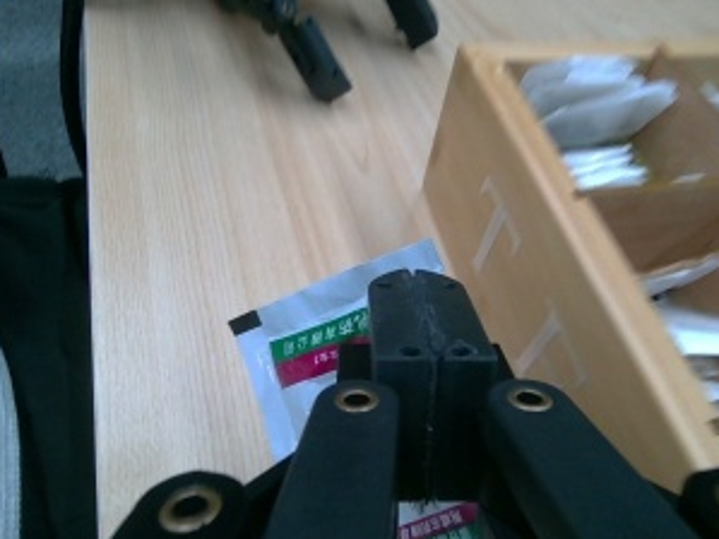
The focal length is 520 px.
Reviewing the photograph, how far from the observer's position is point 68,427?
20.4 cm

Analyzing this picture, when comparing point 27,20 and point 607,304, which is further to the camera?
point 27,20

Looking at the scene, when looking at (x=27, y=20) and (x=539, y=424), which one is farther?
(x=27, y=20)

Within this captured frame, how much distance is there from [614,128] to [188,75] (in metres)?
0.218

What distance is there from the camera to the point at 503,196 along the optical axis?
17.3 centimetres

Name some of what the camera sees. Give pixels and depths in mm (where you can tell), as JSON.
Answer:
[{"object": "sachet", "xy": [325, 338]}, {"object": "box", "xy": [532, 301], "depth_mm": 162}]

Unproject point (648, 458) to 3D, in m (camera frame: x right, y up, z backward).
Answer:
(0.067, -0.044, -0.118)

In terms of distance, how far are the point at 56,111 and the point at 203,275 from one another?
1.160 meters

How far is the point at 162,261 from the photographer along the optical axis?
21.4 cm

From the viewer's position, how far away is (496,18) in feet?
1.169

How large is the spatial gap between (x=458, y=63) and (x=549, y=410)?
15.9cm

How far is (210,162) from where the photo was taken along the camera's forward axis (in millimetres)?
250

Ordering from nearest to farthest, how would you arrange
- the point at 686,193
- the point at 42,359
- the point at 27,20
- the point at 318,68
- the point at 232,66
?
the point at 686,193 → the point at 42,359 → the point at 318,68 → the point at 232,66 → the point at 27,20

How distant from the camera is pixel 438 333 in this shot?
0.087 metres

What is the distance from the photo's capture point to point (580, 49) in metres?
0.196

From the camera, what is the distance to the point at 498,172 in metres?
0.175

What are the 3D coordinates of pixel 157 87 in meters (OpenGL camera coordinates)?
(-0.107, 0.096, -0.279)

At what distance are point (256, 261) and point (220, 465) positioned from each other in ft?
0.272
